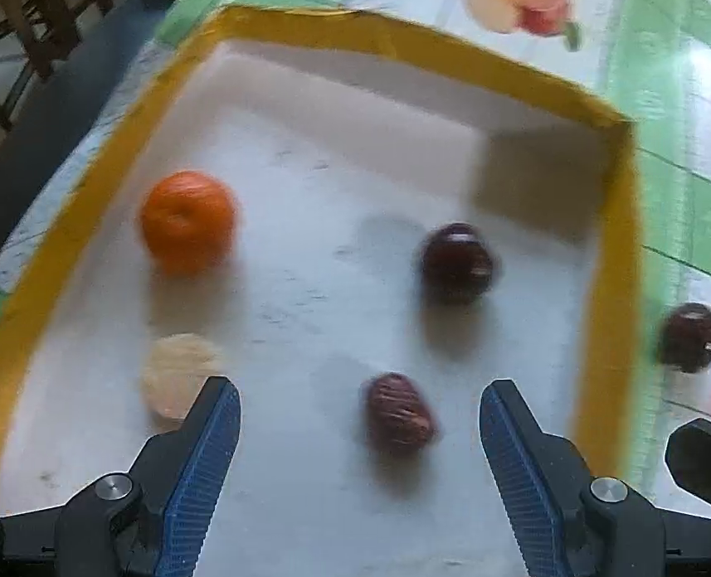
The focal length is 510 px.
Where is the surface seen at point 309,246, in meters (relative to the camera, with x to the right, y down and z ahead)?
(-0.017, -0.016, 0.195)

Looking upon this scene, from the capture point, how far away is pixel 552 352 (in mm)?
186

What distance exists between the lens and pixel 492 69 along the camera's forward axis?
18.5cm

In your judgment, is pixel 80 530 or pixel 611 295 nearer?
pixel 80 530

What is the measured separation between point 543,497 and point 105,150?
0.170 metres

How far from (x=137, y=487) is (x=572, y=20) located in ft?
0.990

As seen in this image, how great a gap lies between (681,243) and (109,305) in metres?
0.254

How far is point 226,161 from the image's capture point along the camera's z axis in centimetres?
20.3

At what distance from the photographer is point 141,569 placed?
0.064 meters

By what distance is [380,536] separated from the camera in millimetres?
160

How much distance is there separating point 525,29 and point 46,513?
0.287 m

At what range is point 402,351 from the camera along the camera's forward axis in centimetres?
18.4

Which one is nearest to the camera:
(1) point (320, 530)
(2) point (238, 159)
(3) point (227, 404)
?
(3) point (227, 404)

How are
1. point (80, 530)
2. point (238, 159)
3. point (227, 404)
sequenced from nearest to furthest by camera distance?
point (80, 530)
point (227, 404)
point (238, 159)

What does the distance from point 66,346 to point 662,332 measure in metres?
0.239

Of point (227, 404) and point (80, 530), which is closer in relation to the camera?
point (80, 530)

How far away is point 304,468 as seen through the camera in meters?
0.167

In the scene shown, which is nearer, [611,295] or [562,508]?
[562,508]

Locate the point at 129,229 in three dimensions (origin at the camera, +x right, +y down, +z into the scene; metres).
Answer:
(-0.091, -0.023, 0.190)

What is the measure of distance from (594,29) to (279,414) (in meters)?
0.270

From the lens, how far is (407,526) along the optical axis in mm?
162

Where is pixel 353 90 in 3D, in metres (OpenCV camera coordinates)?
(-0.001, -0.089, 0.219)

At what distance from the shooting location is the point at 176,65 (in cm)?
18.3
